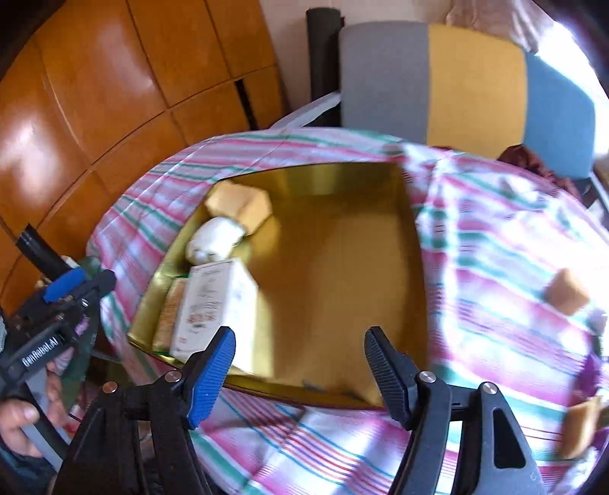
1. hey which is further back, the point at column 305, row 372 or the point at column 225, row 91
The point at column 225, row 91 is further.
2. What's the distance to the point at column 457, row 228 from the camera position (centimeters)?
24.9 cm, roughly.
3. Tell me if the point at column 279, row 334 is beyond 50 cm from the camera.
No
